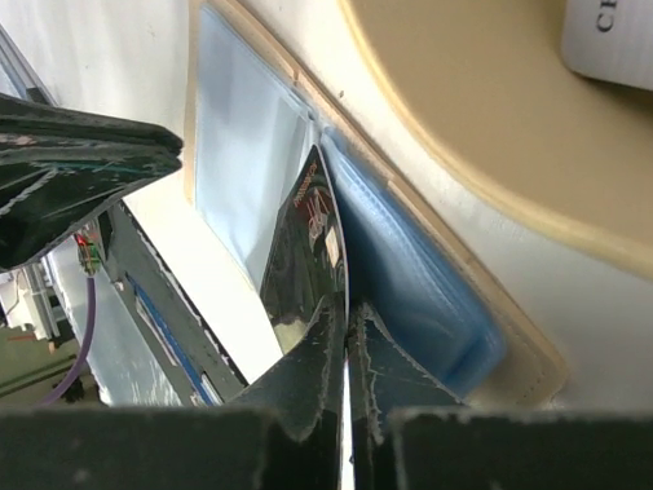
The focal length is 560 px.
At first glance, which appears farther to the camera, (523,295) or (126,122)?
(126,122)

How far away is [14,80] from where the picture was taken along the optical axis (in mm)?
622

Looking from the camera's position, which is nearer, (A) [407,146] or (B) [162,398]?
(A) [407,146]

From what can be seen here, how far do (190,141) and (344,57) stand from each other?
0.368ft

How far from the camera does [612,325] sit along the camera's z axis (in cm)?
9.5

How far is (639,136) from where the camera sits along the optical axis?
0.063 meters

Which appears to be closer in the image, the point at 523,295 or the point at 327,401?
the point at 327,401

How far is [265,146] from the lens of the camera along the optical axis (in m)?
0.174

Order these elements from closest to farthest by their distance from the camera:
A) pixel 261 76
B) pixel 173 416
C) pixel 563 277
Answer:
pixel 173 416 → pixel 563 277 → pixel 261 76

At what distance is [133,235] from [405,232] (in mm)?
291

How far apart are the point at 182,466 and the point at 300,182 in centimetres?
13.1

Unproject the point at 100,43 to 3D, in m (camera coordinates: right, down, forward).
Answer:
(-0.123, -0.110, 0.310)

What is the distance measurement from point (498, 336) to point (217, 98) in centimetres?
12.5

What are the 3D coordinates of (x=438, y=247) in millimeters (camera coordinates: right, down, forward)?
(25, 1, 123)

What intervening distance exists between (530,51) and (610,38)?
0.010 metres

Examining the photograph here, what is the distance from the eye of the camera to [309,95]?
0.149 metres

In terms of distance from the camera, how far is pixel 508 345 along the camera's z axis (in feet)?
0.380

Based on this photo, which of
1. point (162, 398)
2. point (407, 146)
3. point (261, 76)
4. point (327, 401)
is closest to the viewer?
point (327, 401)

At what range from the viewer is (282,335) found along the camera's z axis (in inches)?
7.57

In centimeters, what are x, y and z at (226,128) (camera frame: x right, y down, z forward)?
(-3.4, -4.0, 19.3)

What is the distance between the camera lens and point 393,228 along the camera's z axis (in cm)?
13.0

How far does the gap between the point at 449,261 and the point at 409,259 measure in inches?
0.41

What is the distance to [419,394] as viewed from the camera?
8.1 centimetres
